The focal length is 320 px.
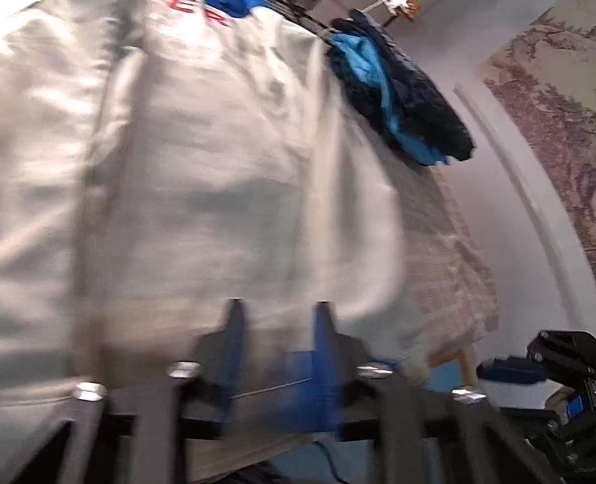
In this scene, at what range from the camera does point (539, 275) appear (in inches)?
36.39

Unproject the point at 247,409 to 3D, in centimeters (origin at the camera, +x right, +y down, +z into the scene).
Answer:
(-2.8, 9.9, 16.6)

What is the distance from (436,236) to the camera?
509 mm

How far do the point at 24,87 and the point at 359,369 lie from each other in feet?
0.870

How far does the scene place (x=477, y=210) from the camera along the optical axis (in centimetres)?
115.5

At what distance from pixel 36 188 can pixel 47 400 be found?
109 millimetres

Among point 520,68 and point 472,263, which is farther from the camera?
point 520,68

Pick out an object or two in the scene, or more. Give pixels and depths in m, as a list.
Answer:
- big white jacket (133, 173): 0.193 m

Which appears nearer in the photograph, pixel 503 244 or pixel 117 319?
pixel 117 319

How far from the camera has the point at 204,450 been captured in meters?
0.140

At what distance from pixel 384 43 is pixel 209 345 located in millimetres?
567

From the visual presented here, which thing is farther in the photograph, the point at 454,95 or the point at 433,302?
the point at 454,95

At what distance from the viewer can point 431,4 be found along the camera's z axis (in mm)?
1318

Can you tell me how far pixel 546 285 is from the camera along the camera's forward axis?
89.9 centimetres

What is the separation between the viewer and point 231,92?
0.991 ft

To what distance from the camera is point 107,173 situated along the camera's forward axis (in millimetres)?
163

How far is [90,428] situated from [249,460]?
0.433 feet

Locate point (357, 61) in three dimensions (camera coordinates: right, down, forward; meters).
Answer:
(0.112, -0.326, 0.506)
